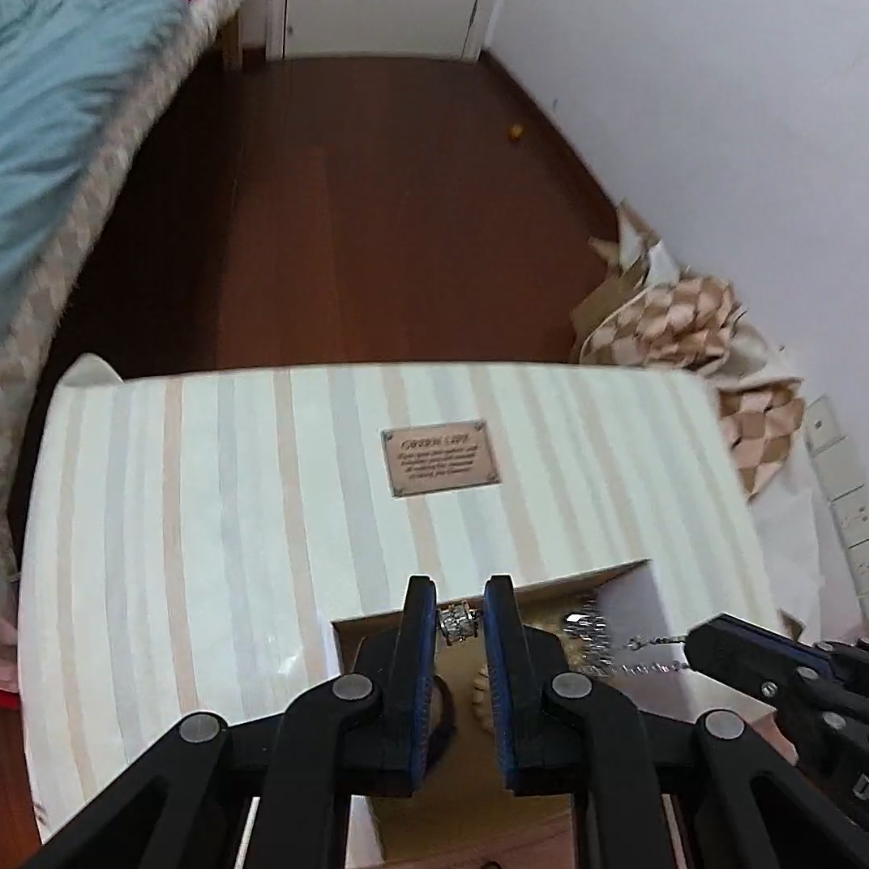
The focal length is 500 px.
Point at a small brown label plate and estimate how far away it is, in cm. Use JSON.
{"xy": [445, 456], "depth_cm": 34.0}
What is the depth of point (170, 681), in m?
0.240
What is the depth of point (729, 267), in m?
0.858
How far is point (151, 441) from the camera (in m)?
0.299
